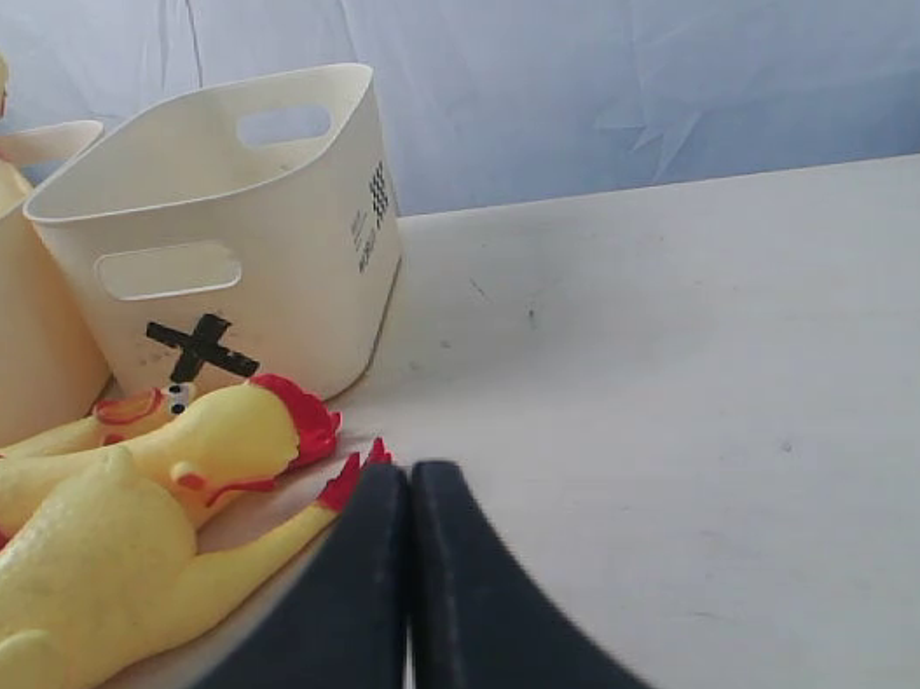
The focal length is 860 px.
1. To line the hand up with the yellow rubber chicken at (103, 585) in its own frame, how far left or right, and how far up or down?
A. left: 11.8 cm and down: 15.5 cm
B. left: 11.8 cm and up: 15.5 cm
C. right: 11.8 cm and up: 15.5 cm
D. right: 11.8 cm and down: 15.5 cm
A.
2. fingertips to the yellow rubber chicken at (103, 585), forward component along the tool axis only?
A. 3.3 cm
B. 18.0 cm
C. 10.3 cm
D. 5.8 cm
B.
